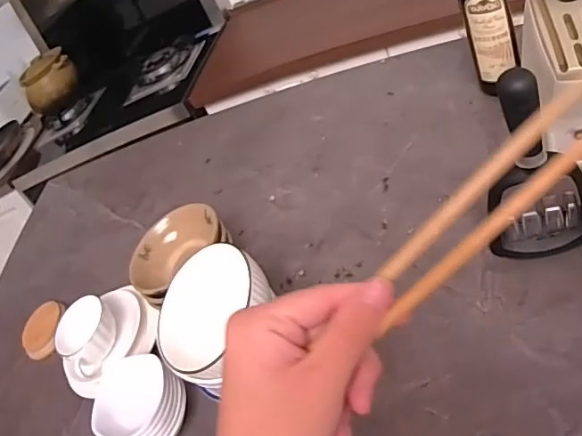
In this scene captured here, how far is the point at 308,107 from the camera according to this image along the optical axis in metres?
0.876

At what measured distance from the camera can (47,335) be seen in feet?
2.509

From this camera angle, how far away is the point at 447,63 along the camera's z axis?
32.39 inches

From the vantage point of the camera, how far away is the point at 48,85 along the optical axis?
1.671 m

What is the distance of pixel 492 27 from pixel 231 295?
17.93 inches

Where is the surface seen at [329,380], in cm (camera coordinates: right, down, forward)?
(1.5, 7.3, 23.9)

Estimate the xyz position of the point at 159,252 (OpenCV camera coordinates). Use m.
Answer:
(-0.167, 0.042, 0.676)

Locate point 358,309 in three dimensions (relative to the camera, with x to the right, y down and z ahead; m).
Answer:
(0.030, 0.041, 0.243)

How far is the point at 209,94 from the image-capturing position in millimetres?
1477

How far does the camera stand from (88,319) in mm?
653

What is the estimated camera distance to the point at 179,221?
66.9 cm

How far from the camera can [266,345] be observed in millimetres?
236

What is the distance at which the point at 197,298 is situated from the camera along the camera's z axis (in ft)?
1.521
